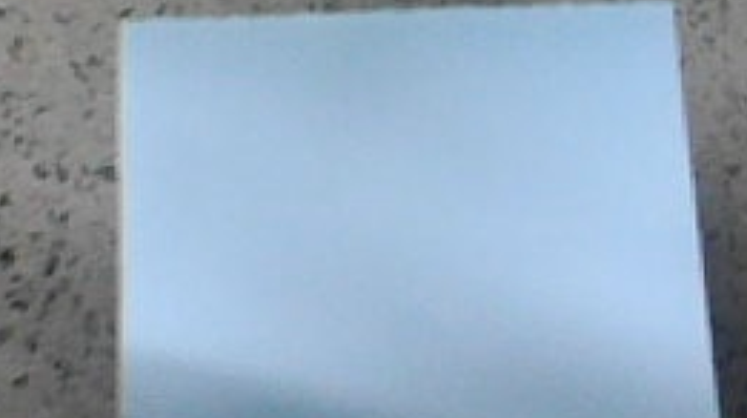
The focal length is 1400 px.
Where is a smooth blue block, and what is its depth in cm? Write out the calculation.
Location: (425, 405)
Endpoints: (125, 331), (705, 309)
Span in pixels = √((705 - 125)² + (331 - 309)²) = 580 px
Actual span ≈ 5.9 cm
Distance from the camera = focal length × actual span / span in pixels = 1400 × 5.9 / 580 = 14.2 cm
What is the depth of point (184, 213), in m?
0.144
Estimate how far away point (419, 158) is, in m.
0.146
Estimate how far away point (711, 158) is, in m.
0.208
